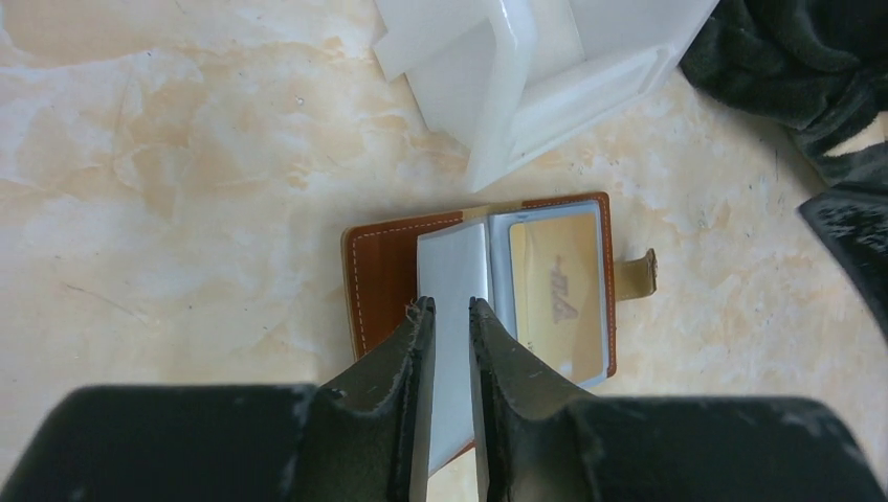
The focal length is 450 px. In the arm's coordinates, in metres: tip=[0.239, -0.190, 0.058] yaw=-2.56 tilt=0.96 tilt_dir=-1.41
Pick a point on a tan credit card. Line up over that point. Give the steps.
Tan credit card: at (556, 271)
Where the gripper would land: (395, 295)
Gap right in the image ≈ 0.076 m
Gap up in the image ≈ 0.009 m
Image right, in the arm's axes = (cos(yaw), sin(yaw)) = (cos(-2.56), sin(-2.56)) = (-0.836, -0.549)
Image up, in the arm's axes = (-sin(yaw), cos(yaw)) = (0.549, -0.836)
Move = gap right · image right + gap up · image up = 0.076 · (-0.836, -0.549) + 0.009 · (0.549, -0.836) = (-0.059, -0.049) m
New position = tip + move = (0.239, -0.190) + (-0.059, -0.049) = (0.180, -0.239) m
Distance to move = √((-0.059)² + (-0.049)²) = 0.077 m
Lined up already (within 0.02 m)? 0.077 ≥ 0.02, so no
